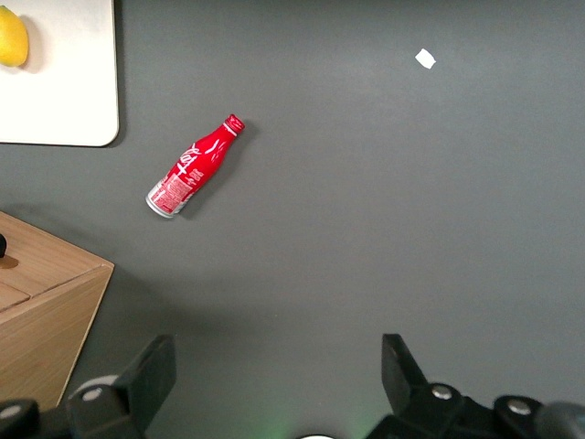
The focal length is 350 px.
the bottle @ column 197, row 164 span across - 5.1cm
the bottle @ column 197, row 164 maximum length - 18.4cm
camera depth of the lemon @ column 16, row 41 - 52.0cm
